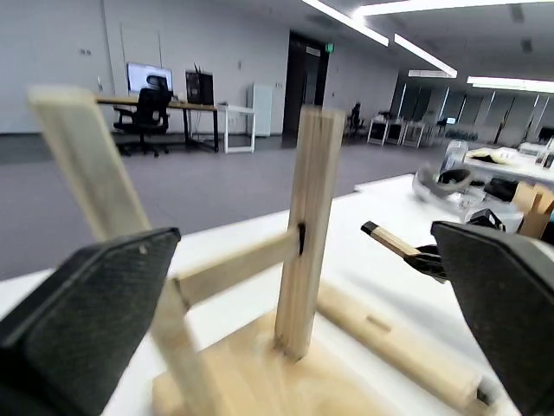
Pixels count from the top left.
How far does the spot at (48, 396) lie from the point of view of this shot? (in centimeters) Approximately 4.7 cm
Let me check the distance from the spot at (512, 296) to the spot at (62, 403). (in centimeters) Approximately 9.8 cm
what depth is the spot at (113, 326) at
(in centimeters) Approximately 6.3 cm
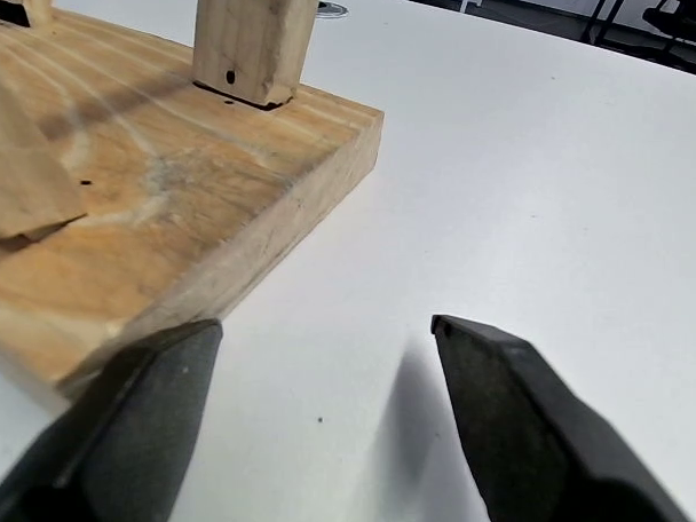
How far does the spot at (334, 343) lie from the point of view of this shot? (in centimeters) Approximately 11.3 cm
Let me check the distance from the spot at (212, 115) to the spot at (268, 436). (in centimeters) Approximately 13.7 cm
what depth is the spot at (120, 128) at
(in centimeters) Approximately 13.8 cm
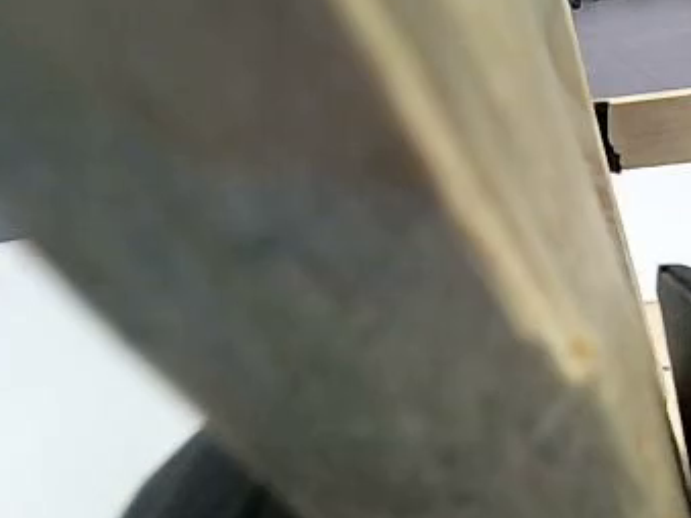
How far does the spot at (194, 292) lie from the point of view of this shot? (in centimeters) Approximately 5.1 cm
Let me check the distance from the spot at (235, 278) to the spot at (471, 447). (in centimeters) Approximately 2.5 cm
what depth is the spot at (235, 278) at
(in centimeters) Approximately 5.0 cm
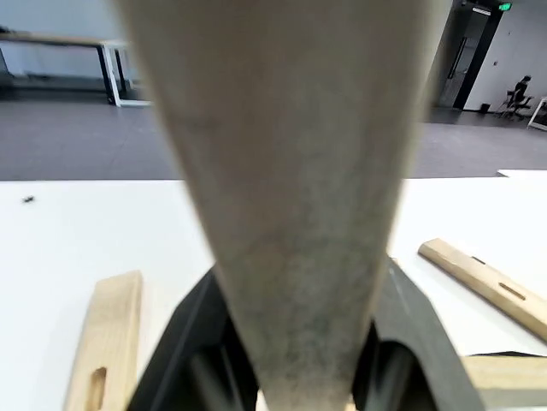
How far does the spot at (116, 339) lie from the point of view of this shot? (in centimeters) Approximately 21.6 cm
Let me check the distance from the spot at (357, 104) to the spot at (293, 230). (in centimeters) Approximately 2.4 cm
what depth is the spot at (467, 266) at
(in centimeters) Approximately 33.3 cm
